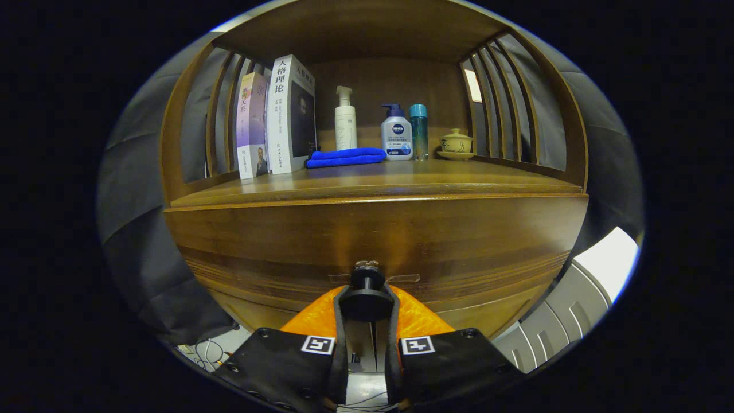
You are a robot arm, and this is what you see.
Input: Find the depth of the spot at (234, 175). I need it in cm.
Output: 27.5 centimetres
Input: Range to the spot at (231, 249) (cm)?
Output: 13.9 centimetres
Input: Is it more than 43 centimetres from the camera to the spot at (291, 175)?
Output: no
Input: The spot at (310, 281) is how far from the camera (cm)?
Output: 14.3 centimetres
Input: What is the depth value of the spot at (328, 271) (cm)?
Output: 13.8 centimetres
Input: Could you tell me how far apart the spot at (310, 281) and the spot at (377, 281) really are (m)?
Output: 0.058 metres
